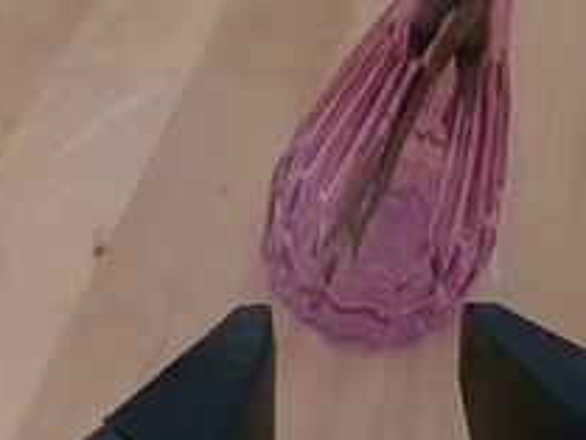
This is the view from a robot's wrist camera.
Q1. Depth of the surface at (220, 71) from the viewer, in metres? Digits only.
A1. 0.339

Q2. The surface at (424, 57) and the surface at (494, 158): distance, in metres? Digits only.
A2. 0.042

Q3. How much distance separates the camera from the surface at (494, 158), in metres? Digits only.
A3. 0.237

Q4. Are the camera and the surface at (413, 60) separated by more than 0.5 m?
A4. No.

